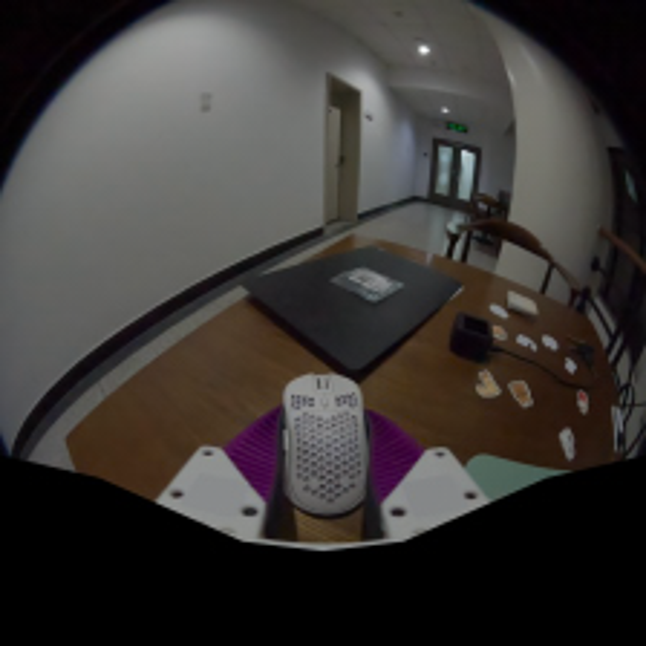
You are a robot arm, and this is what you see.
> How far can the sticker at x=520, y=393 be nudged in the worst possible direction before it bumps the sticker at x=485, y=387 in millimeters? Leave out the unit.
16
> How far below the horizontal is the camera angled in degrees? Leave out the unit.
36
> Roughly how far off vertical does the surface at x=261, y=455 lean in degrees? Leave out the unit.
58
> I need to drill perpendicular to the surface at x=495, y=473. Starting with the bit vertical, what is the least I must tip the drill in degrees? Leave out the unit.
0
